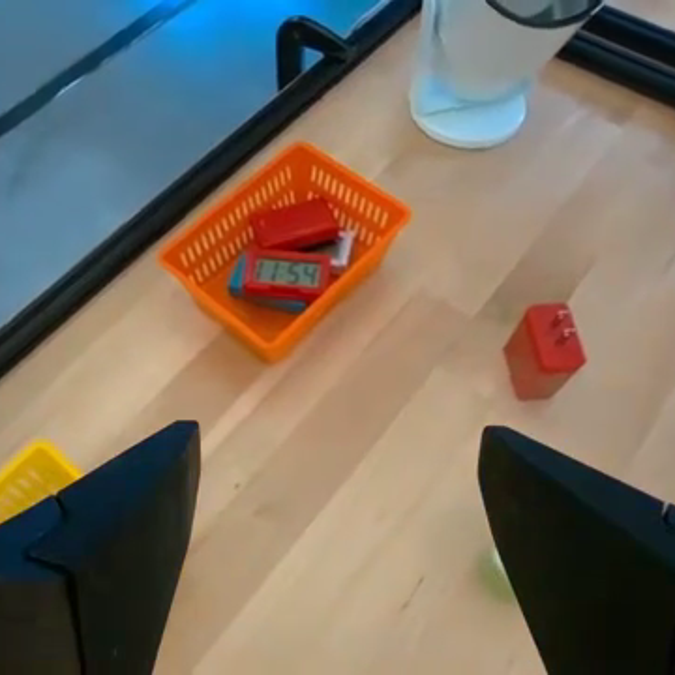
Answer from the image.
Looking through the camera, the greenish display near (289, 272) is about 0.444 meters away.
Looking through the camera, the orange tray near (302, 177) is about 0.489 meters away.
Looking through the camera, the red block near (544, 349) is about 0.384 meters away.
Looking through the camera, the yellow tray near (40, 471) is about 0.366 meters away.
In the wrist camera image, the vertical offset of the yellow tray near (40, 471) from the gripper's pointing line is 0.142 meters down.
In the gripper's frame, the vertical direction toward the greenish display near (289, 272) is down.
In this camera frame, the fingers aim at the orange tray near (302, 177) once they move up.
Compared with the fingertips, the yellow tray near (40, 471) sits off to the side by 0.157 meters left.
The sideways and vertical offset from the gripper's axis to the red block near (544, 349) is 0.156 meters right and 0.079 meters down.
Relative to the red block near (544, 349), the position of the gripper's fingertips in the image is lower.
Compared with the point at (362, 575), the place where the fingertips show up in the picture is higher.
